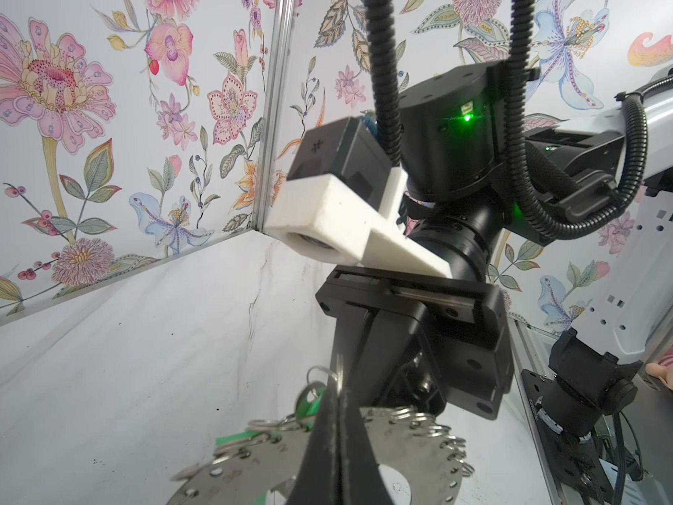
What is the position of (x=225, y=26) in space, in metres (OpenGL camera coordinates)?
(-0.235, 0.449, -0.591)

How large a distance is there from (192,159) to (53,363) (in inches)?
16.60

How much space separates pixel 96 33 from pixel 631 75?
0.916 m

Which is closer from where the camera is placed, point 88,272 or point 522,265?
point 88,272

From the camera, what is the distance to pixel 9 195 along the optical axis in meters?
0.376

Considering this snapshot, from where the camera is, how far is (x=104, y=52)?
418 mm

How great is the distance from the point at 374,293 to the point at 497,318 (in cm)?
5.8

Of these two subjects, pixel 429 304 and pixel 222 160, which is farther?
pixel 222 160

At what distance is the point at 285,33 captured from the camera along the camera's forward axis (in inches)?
28.63

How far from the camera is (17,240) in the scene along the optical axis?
39.9cm

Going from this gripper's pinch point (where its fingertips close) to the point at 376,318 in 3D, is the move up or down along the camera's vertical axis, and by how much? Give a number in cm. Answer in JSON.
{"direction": "up", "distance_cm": 1.8}

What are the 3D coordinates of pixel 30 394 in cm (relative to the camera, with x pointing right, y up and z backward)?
(-33.2, -14.4, -31.3)

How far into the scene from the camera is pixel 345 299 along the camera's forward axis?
15.8 cm

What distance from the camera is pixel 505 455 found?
1.250ft

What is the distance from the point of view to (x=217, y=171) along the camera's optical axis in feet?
2.293

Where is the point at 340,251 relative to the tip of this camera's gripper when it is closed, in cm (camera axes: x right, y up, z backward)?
(0.2, 4.9, -0.5)

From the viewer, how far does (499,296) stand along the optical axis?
0.125m

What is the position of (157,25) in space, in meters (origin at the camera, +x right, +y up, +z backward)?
(-0.303, 0.359, -0.471)

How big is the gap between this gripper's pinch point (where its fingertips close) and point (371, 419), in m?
0.021

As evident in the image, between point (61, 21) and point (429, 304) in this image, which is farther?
point (61, 21)

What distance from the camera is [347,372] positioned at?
0.136 m

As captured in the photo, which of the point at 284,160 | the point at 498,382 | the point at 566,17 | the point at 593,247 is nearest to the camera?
the point at 498,382

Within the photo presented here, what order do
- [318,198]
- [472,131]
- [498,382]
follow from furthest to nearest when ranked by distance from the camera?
[472,131], [498,382], [318,198]

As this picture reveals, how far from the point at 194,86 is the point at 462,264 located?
0.631 metres

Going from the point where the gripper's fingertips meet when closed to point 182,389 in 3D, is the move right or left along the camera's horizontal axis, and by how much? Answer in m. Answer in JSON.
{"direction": "left", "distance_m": 0.191}

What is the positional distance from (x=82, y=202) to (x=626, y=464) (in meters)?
0.852

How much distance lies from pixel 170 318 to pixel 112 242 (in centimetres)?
19.4
